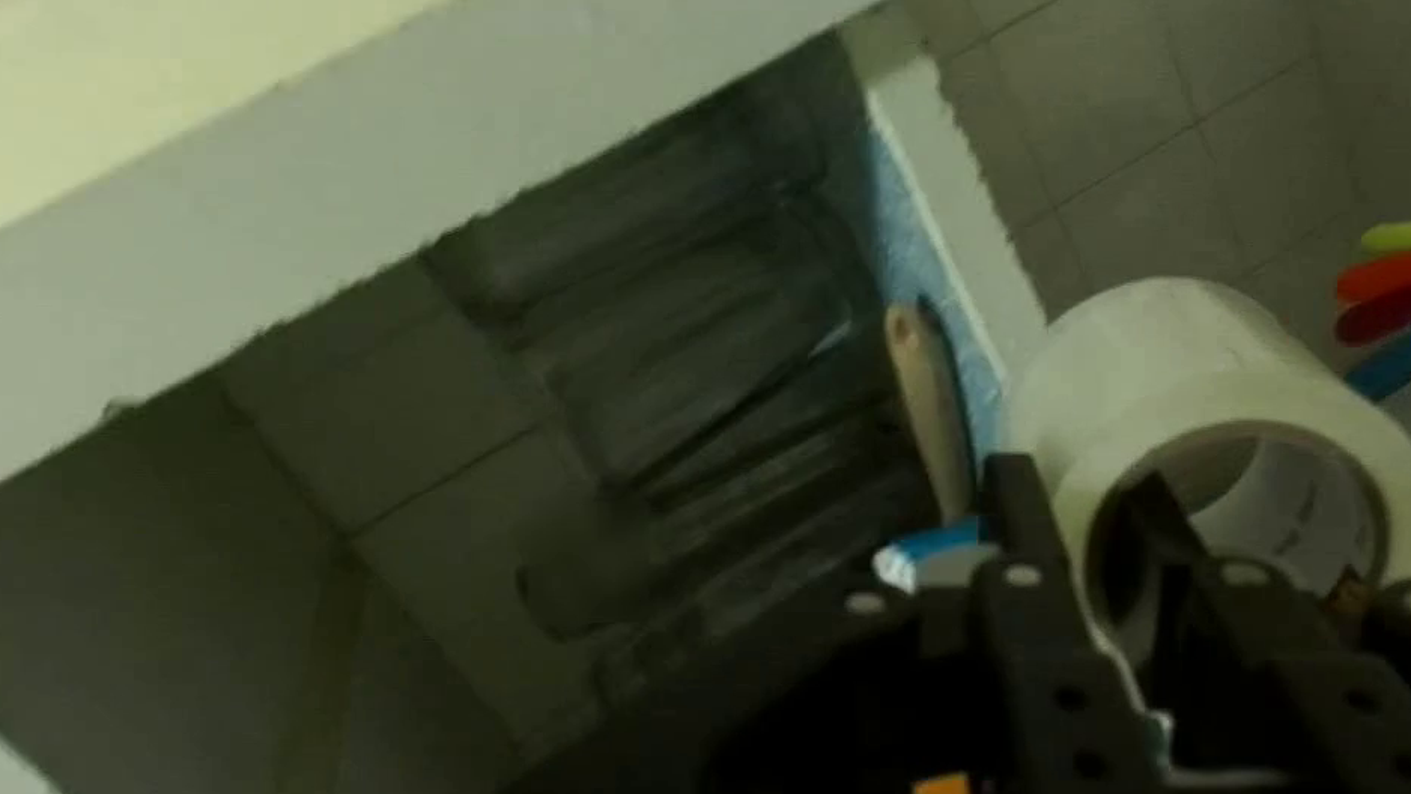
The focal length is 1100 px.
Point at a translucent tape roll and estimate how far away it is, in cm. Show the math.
Pixel: (1174, 387)
Opposite edges: (1051, 497), (1366, 401)
Apparent span = √((1366 - 1051)² + (497 - 401)²) = 329 px
True span ≈ 4.5 cm
Depth = focal length · true span / apparent span = 1100 · 4.5 / 329 = 15.0 cm
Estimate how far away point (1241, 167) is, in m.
0.688
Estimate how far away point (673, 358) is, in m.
0.517
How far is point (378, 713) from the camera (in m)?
0.496
